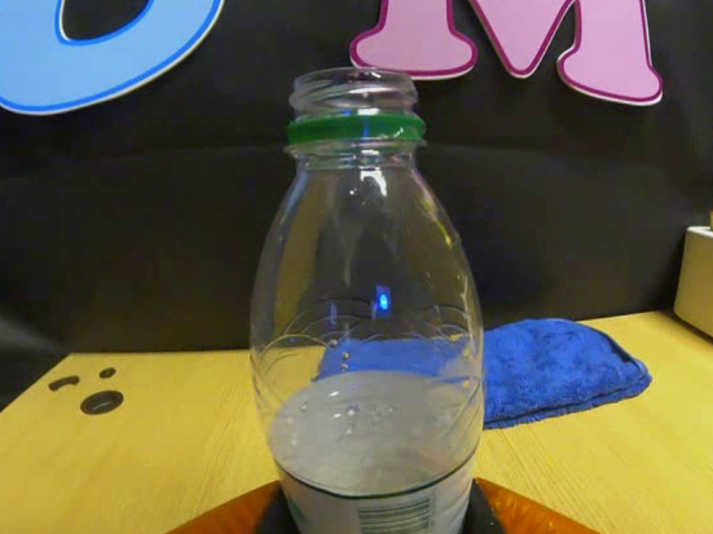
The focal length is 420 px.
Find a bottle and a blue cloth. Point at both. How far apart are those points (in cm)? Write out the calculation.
Bottle: pixel (365, 334), depth ~ 8.5 cm
Blue cloth: pixel (562, 370), depth ~ 34.3 cm
Gap across the image ~ 16.9 cm
Depth gap = 34.3 - 8.5 = 25.8 cm
Straight-line distance = sqrt(gap across the image**2 + depth gap**2) = sqrt(16.9**2 + 25.8**2) = 30.8 cm
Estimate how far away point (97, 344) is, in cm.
42.2
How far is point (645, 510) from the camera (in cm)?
20.5
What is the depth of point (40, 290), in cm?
37.6
